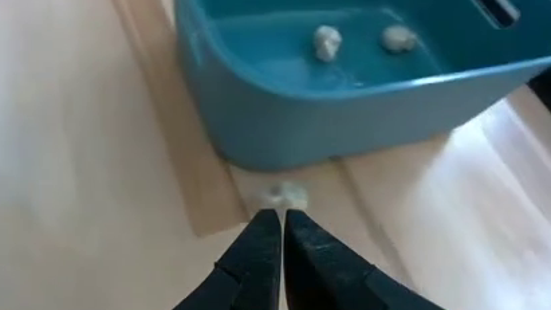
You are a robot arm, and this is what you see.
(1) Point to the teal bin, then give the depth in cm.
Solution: (359, 50), 23.2 cm
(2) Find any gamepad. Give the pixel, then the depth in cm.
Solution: I don't see the gamepad anywhere in the frame.
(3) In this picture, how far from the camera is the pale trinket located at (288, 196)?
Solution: Maybe 17.6 cm.
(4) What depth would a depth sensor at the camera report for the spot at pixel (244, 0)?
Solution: 21.6 cm, roughly.
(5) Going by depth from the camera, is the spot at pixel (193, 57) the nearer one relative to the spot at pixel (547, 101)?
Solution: yes
